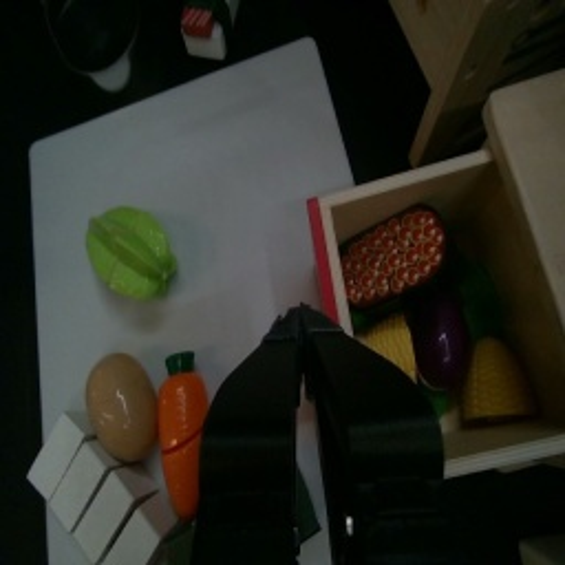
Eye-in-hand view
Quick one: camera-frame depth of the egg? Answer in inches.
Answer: 9.0 inches
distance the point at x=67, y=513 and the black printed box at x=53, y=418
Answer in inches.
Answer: Not in this picture
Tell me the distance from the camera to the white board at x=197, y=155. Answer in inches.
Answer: 12.0 inches
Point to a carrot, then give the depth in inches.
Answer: x=184, y=433, 8.9 inches
